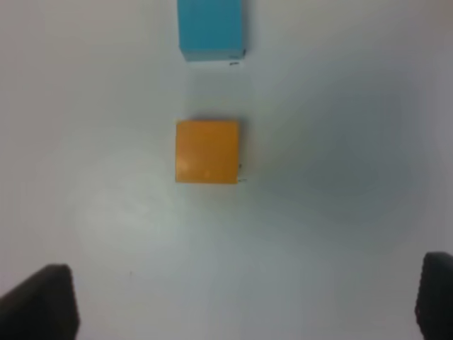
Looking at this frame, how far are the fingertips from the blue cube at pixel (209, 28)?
about 20.2 centimetres
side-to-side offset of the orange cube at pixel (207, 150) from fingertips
left 1.1 centimetres
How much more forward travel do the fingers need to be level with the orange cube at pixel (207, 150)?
about 16.7 centimetres
